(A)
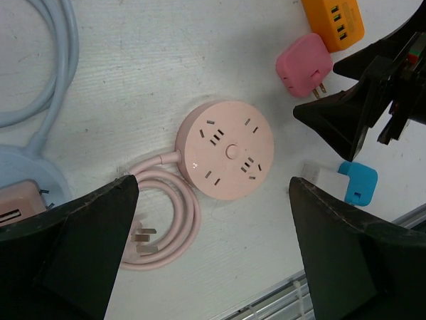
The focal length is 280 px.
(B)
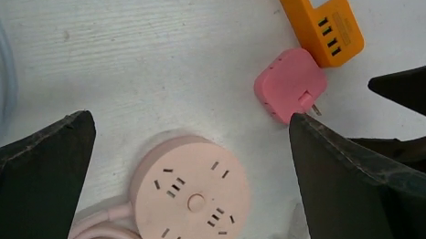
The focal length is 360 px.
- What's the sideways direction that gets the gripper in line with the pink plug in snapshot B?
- right
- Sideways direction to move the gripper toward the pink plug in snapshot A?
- right
